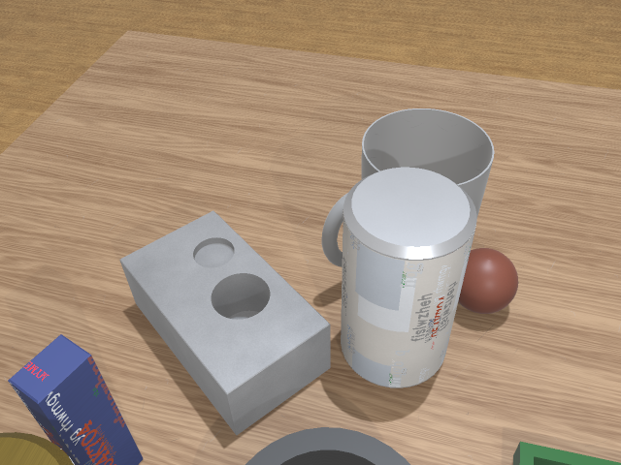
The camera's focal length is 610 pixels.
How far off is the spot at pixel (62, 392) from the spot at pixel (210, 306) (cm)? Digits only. 11
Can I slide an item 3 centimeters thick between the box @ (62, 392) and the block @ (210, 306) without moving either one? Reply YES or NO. YES
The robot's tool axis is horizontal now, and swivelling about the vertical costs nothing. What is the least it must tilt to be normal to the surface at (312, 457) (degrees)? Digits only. 0
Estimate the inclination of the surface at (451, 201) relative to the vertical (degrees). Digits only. 90
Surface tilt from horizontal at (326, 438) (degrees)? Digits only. 0
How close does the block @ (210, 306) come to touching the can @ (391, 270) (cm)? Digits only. 1
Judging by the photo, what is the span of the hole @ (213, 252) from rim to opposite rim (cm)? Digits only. 3
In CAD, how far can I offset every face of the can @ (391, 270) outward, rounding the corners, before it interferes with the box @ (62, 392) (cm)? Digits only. 13
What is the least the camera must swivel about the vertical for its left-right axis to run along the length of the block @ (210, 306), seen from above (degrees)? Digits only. 51
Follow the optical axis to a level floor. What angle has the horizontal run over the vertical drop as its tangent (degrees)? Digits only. 45
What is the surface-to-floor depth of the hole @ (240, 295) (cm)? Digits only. 4
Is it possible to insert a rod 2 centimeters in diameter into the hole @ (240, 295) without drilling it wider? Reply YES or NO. YES
